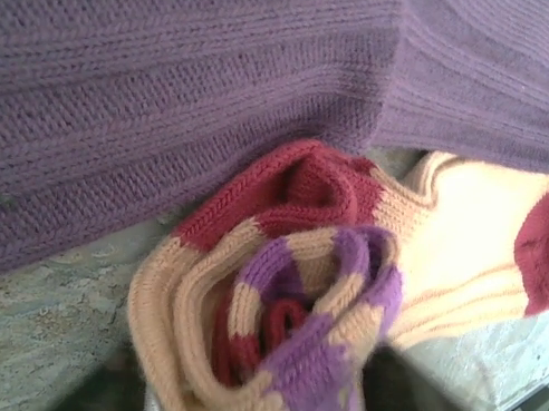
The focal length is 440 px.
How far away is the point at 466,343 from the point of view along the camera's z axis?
0.754ft

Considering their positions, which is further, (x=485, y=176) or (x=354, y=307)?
(x=485, y=176)

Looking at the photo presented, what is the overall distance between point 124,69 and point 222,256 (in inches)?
1.48

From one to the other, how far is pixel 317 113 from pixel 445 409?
58mm

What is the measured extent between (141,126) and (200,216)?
2.1 cm

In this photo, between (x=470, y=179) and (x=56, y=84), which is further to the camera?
(x=470, y=179)

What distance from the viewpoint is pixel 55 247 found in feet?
0.220

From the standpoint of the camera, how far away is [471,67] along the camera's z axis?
0.395 ft

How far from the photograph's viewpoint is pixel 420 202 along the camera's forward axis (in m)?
0.114

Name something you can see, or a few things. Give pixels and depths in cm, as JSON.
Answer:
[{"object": "wide purple sock", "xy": [172, 81], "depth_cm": 6.9}, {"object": "tan sock", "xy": [473, 237], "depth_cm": 16.4}]

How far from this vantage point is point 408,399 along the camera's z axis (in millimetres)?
66

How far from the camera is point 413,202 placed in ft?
0.367

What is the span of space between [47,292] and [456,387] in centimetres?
23.6

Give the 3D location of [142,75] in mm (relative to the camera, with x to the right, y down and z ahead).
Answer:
(-20, -20, 66)

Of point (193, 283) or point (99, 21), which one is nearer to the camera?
point (99, 21)

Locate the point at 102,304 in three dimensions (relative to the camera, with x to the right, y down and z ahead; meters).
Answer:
(-0.034, 0.020, 0.085)

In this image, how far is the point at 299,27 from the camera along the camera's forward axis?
0.078 m

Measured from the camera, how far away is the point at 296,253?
3.27 inches
